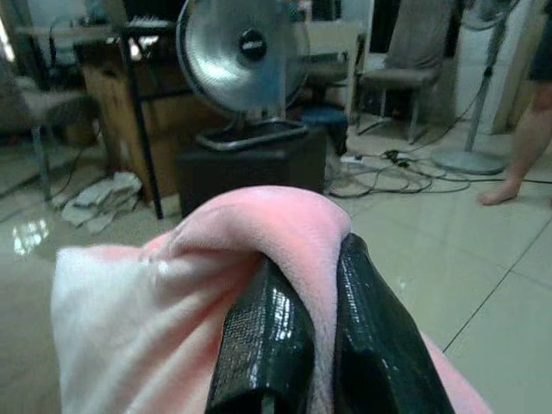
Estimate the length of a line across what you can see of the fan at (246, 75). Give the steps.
Real size ≈ 40.4 cm
Edge pixels: (185, 75), (305, 75)
Size in the image = 305 - 185 = 120 px
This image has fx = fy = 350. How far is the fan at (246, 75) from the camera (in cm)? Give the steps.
Distance from the camera = focal length · real size / size in the image = 350 · 40.4 / 120 = 117.8 cm
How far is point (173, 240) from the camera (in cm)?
10.7
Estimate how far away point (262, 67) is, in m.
1.122
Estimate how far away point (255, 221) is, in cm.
7.6
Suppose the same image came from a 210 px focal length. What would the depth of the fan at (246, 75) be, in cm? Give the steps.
Distance from the camera = focal length · real size / size in the image = 210 · 40.4 / 120 = 70.7 cm
